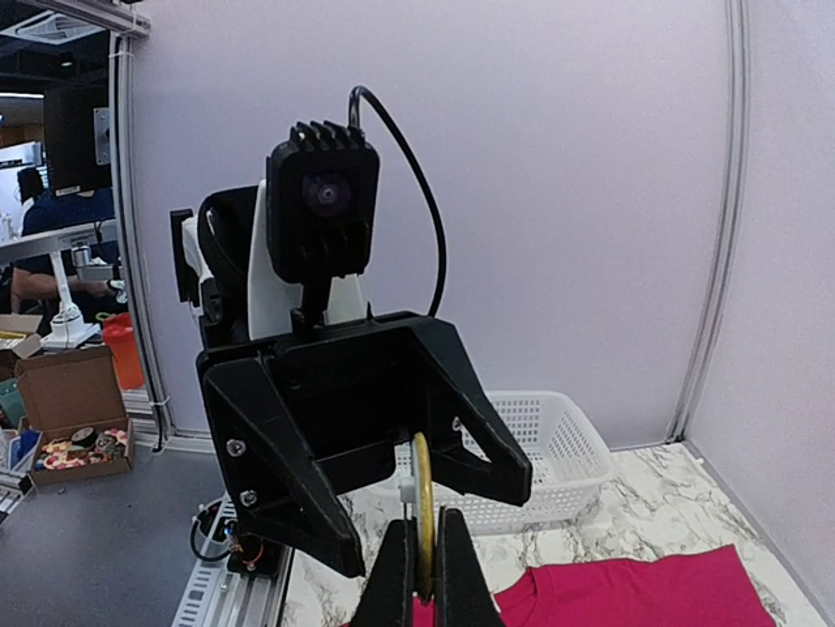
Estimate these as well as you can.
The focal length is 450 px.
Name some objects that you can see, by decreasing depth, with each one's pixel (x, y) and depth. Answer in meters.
- orange bucket: [118, 331]; 0.848 m
- brown cardboard box: [63, 393]; 0.654 m
- black monitor: [76, 119]; 0.627 m
- red cloth: [714, 588]; 0.424 m

